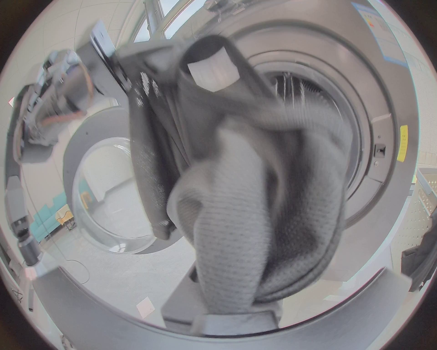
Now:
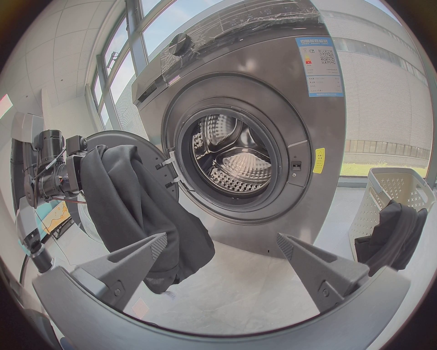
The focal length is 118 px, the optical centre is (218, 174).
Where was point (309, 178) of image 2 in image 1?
[391, 168]
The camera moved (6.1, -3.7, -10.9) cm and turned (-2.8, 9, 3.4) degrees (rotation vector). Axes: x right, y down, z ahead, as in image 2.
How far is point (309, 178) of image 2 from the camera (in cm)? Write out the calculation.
Match in image 1: (391, 168)
Lens distortion: too large to triangulate
Depth by eye ≈ 21.7 cm
